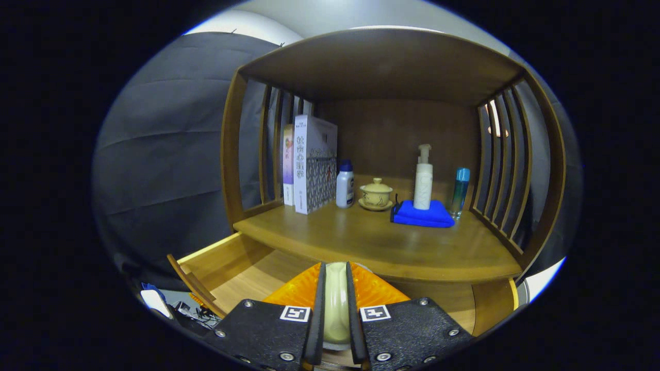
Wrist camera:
How far does the folded blue cloth at (x=423, y=214) lie from the point of view of this shot?
Answer: About 0.324 m.
i need the depth for the saucer at (x=376, y=207)
Answer: About 0.399 m.
Need depth of the open wooden drawer at (x=242, y=268) from the camera.
Answer: About 0.296 m.
What's the depth of the small white bottle at (x=345, y=184) in this frame?
Answer: About 0.409 m.
Which is nearest the camera out of the white pump bottle at (x=423, y=178) and pixel (x=296, y=236)?
Answer: Pixel (x=296, y=236).
Pixel (x=365, y=230) and pixel (x=397, y=250): which of them is farther from the lens?
Answer: Pixel (x=365, y=230).
